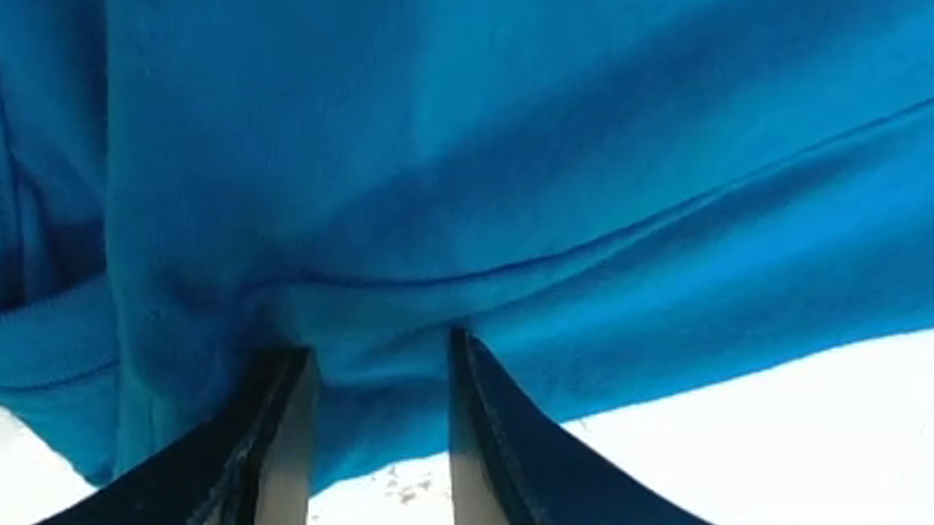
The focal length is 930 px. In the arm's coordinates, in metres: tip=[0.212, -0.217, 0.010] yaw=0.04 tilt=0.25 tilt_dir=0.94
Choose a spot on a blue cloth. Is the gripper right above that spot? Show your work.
Blue cloth: pixel (645, 31)
Where the gripper would land: (374, 364)
Offset right in the image ≈ 0.038 m
Offset up in the image ≈ 0.054 m
Image right, in the arm's axes = (cos(yaw), sin(yaw)) = (cos(0.04), sin(0.04)) = (0.999, 0.040)
Image up, in the arm's axes = (-sin(yaw), cos(yaw)) = (-0.040, 0.999)
Move = offset right × image right + offset up × image up = 0.038 × (0.999, 0.040) + 0.054 × (-0.040, 0.999) = (0.036, 0.055) m
New position = tip + move = (0.212, -0.217) + (0.036, 0.055) = (0.248, -0.162) m
Distance to move = √(0.036² + 0.055²) = 0.066 m
Lined up (within 0.02 m)? 0.066 ≥ 0.02, so no
